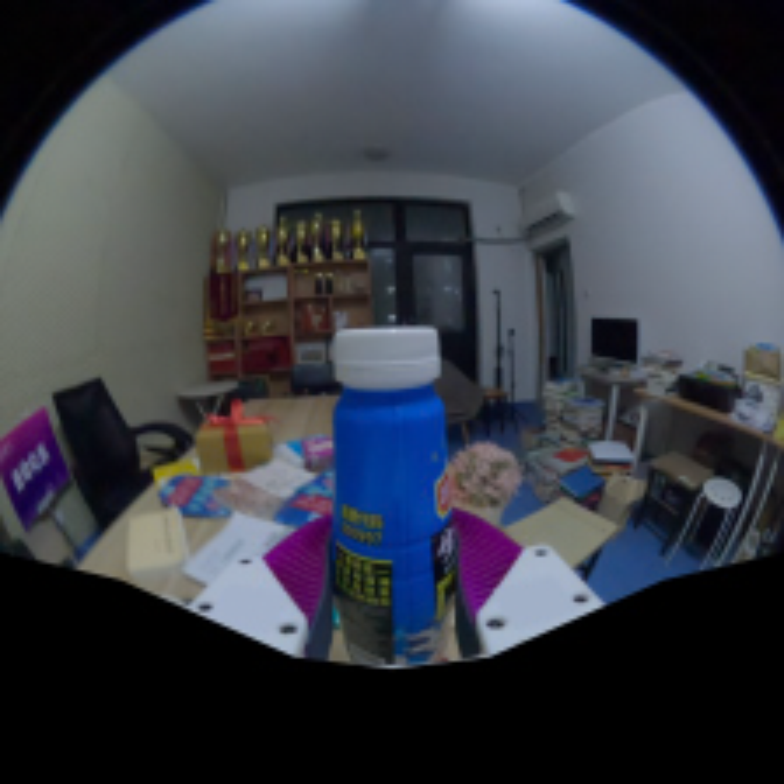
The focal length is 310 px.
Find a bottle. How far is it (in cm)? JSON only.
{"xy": [393, 544], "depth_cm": 9.2}
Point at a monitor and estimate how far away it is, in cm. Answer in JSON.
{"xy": [610, 337], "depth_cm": 210.7}
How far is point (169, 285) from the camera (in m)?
2.00
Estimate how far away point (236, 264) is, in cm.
279.9
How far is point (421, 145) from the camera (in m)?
2.42
